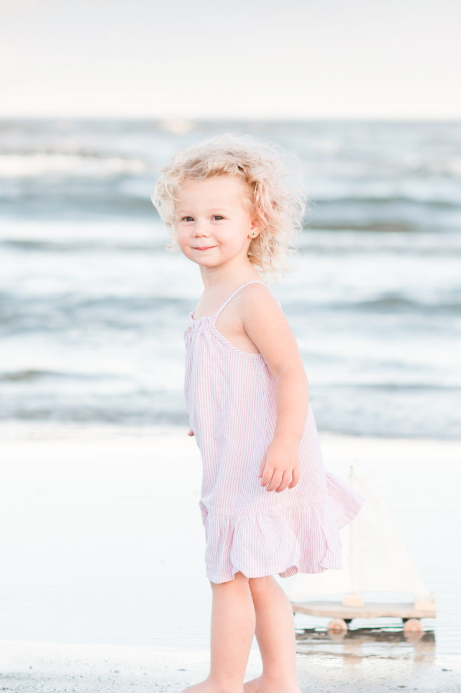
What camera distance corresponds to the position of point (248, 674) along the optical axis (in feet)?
10.2

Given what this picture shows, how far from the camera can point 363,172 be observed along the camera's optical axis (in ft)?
81.5

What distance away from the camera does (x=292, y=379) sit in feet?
9.03

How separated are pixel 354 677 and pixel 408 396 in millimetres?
4670

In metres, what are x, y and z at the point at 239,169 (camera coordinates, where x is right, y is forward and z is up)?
(0.02, 2.88, 0.44)

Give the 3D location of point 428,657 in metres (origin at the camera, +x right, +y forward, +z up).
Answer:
(0.52, 3.20, -0.82)

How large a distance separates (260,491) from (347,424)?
13.0 ft

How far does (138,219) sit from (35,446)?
13.5m

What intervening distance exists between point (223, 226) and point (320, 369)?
580 cm

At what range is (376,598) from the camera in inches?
146

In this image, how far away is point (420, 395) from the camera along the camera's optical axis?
7.65 m

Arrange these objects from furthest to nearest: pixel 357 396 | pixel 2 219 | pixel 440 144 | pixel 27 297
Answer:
pixel 440 144 → pixel 2 219 → pixel 27 297 → pixel 357 396

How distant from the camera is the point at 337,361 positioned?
8863mm

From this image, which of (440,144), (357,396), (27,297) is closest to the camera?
(357,396)

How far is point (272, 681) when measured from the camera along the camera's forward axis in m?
2.81

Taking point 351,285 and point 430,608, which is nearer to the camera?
point 430,608

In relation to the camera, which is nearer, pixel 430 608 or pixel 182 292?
pixel 430 608

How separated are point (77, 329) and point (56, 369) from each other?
1.75m

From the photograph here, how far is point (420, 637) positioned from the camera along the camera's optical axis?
3.36 m

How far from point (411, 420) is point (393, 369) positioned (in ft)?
5.67

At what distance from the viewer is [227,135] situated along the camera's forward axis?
3008 mm

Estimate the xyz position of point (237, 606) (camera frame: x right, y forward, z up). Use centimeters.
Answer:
(2, 280, -60)

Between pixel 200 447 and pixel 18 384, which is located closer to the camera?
pixel 200 447
